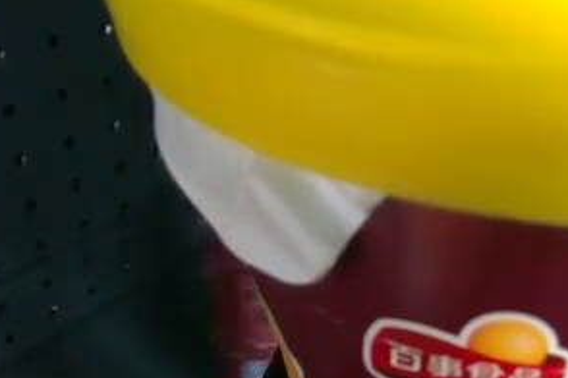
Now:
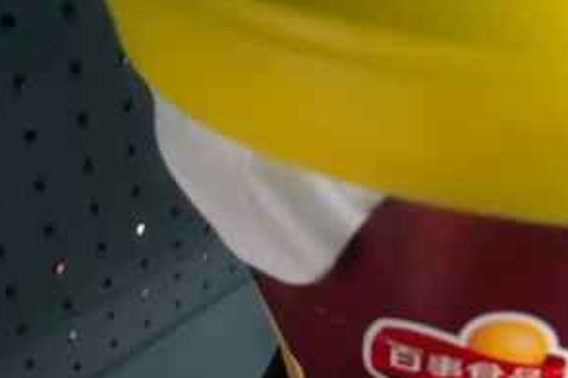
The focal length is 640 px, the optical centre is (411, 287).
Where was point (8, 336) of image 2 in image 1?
out of view
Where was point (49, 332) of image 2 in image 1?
[23, 274]
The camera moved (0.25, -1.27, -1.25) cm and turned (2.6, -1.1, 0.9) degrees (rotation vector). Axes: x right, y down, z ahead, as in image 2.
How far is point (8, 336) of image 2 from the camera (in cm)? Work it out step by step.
Same point in image 1: out of view, so can't triangulate
Depth ≈ 31.3 cm
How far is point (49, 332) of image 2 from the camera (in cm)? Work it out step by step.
Same point in image 1: (23, 274)
Lens distortion: small
With the camera's turn undone = (23, 274) rotated by (-2.6, 1.1, -0.9) degrees = (40, 309)
Parallax in y = 309 − 332 = -23 px
Pixels from centre = 309 − 287 = 22 px
Depth = (focal length × move down − pixels from centre × move ahead) / parallax = (640 × (-1.27) − 22 × (-1.25)) / (-23) = (-812.8 − (-27.5)) / (-23) = -785.3 / (-23) = 34.1 cm
